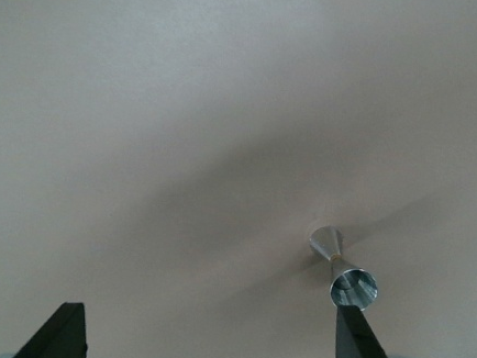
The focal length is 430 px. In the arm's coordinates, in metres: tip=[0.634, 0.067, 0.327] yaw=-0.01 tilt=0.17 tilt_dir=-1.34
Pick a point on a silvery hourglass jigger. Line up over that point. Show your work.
Silvery hourglass jigger: pixel (344, 268)
Spot straight below the gripper: (218, 132)
Offset right in the picture ≈ 0.122 m
Offset up in the picture ≈ -0.122 m
Picture right, in the arm's axes = (cos(yaw), sin(yaw)) = (cos(-0.01), sin(-0.01)) = (1.000, -0.010)
Picture up, in the arm's axes = (-sin(yaw), cos(yaw)) = (0.010, 1.000)
Move = offset right × picture right + offset up × picture up = 0.122 × (1.000, -0.010) + (-0.122) × (0.010, 1.000) = (0.121, -0.123) m
New position = tip + move = (0.634, 0.067) + (0.121, -0.123) = (0.755, -0.056) m
Distance to move = √(0.121² + (-0.123)²) = 0.173 m
Already lined up (within 0.02 m)? 0.173 ≥ 0.02, so no
